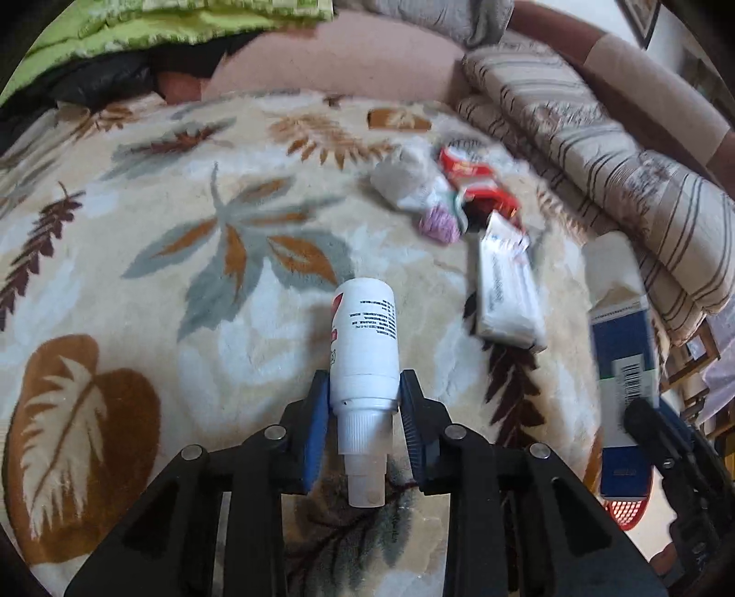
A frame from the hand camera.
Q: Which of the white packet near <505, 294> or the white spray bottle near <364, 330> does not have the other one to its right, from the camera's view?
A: the white packet
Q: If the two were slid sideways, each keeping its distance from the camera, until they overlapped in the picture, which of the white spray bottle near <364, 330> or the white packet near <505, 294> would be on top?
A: the white spray bottle
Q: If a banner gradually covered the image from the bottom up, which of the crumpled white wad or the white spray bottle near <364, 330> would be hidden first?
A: the white spray bottle
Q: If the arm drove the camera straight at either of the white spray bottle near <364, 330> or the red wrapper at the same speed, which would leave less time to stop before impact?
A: the white spray bottle
